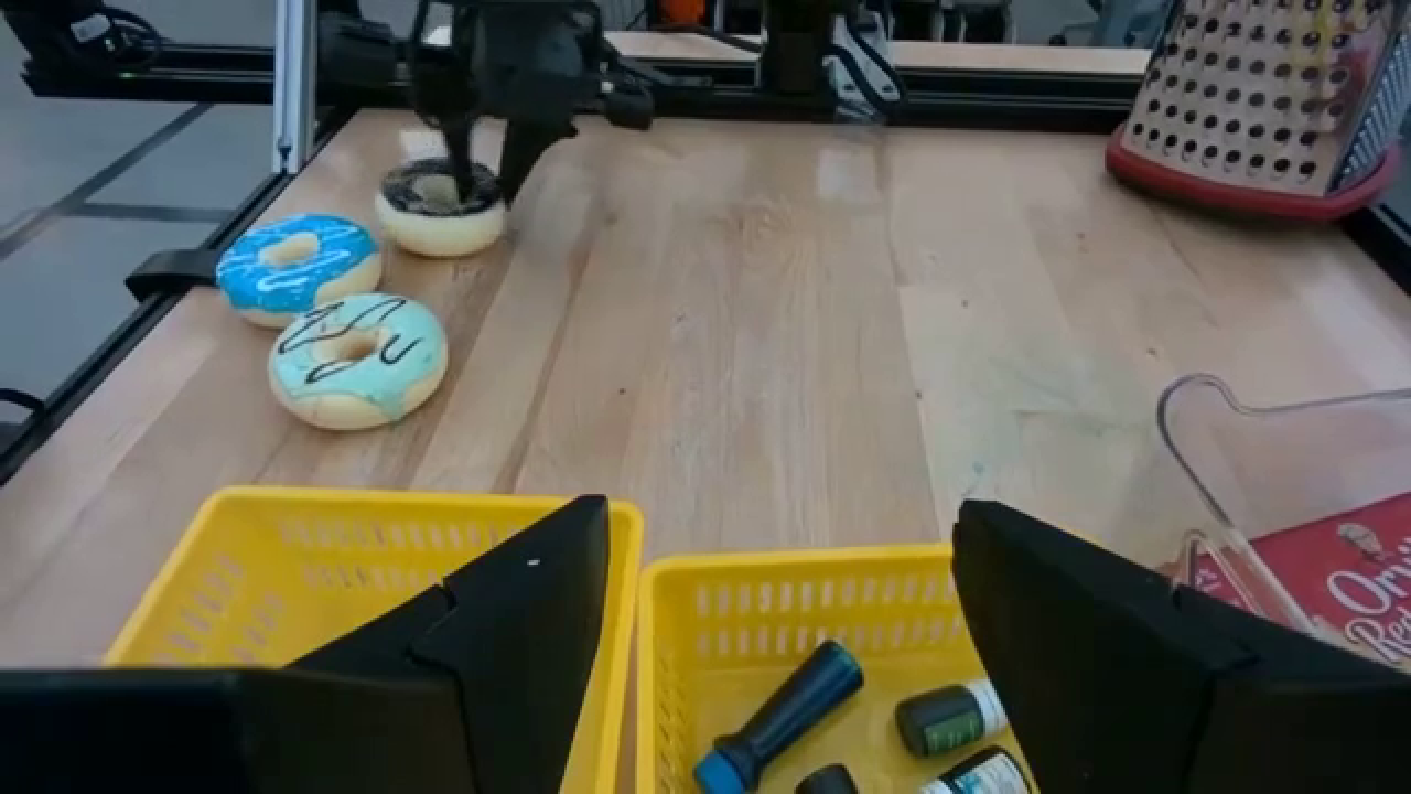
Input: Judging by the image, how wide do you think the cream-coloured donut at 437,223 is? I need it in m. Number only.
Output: 0.076
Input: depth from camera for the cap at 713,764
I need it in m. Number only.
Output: 0.222
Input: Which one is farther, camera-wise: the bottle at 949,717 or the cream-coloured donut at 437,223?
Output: cream-coloured donut
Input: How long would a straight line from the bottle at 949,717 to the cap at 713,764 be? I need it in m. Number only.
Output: 0.078
